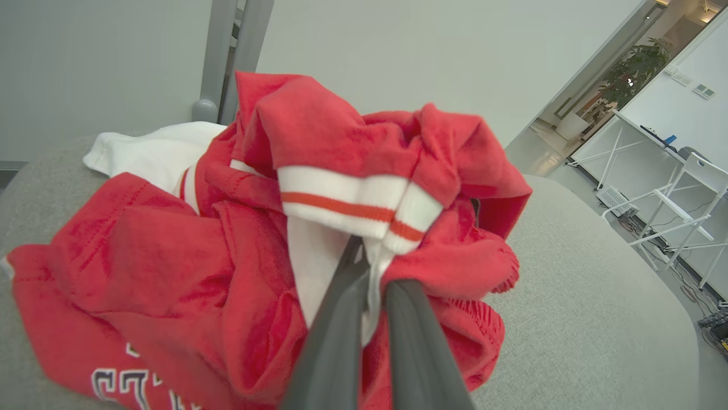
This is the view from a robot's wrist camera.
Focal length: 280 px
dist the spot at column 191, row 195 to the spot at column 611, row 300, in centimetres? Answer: Approx. 49 cm
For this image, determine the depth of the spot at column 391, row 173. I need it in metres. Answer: Approx. 0.08 m
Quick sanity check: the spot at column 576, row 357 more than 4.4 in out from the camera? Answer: Yes
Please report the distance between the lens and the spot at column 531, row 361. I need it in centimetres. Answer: Approx. 22 cm
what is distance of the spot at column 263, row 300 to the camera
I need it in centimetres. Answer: Approx. 10 cm
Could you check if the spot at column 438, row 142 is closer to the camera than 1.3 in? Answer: No
